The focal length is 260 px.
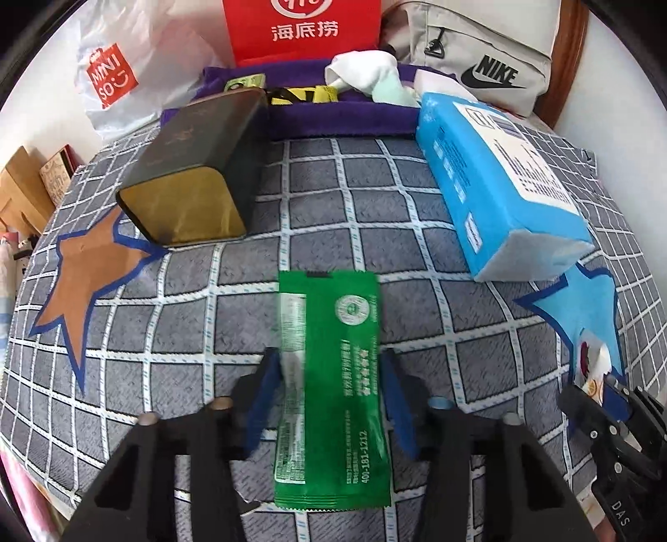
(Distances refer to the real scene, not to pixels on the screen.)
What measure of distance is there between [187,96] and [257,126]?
24.9 centimetres

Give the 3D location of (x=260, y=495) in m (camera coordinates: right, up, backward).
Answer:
(-0.033, -0.099, -0.091)

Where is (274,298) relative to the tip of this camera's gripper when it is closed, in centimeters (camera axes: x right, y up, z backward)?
(-2.9, 3.0, -0.6)

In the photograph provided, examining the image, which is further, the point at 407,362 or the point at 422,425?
the point at 407,362

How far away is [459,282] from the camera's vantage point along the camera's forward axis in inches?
5.52

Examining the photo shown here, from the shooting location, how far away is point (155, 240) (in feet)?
0.495

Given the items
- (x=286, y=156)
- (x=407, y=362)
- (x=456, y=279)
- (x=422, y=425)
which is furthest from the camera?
(x=286, y=156)

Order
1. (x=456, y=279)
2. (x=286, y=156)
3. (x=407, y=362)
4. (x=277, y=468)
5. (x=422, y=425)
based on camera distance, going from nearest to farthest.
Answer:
(x=422, y=425), (x=277, y=468), (x=407, y=362), (x=456, y=279), (x=286, y=156)

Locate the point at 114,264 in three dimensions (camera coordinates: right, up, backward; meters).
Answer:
(-0.171, 0.020, -0.150)

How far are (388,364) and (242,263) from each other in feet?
0.327

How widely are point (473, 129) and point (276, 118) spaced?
160 mm

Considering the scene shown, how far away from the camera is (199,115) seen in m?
0.132

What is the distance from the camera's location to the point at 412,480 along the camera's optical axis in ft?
0.311

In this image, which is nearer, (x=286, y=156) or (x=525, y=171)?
(x=525, y=171)

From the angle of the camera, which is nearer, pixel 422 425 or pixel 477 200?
pixel 422 425

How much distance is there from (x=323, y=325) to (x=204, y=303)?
71 mm

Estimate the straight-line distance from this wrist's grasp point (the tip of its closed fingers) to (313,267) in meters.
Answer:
0.051

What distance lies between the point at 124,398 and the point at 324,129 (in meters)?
0.258

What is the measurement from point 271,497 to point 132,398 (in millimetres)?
97

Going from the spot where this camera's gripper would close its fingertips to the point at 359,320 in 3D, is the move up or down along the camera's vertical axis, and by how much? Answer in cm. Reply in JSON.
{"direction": "up", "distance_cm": 2.0}

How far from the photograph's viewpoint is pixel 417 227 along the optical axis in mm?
159

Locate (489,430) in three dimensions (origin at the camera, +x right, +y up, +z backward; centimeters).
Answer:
(5.3, -4.6, -6.3)

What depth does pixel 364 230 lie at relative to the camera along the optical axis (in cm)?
15.7

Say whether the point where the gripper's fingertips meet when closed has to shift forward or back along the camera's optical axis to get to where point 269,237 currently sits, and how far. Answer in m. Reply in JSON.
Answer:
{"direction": "forward", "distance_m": 0.024}

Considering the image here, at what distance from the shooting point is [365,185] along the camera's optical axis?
0.580 ft

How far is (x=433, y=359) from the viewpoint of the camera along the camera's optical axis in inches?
4.75

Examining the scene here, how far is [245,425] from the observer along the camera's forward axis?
0.222ft
